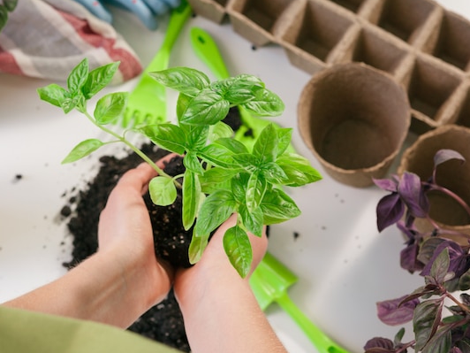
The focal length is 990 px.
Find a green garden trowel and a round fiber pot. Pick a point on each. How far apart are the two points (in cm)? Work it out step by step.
Green garden trowel: at (222, 72), depth ≈ 96.5 cm
Round fiber pot: at (353, 121), depth ≈ 95.8 cm
Difference in the image plane ≈ 13.6 cm
Depth difference = 96.5 - 95.8 = 0.7 cm
Distance = √(difference in the image plane² + depth difference²) = √(13.6² + 0.7²) = 13.6 cm
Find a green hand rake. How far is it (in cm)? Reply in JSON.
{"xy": [147, 87], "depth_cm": 96.7}
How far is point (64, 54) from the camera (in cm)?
96.3
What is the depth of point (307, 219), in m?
0.92
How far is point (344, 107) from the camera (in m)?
0.94
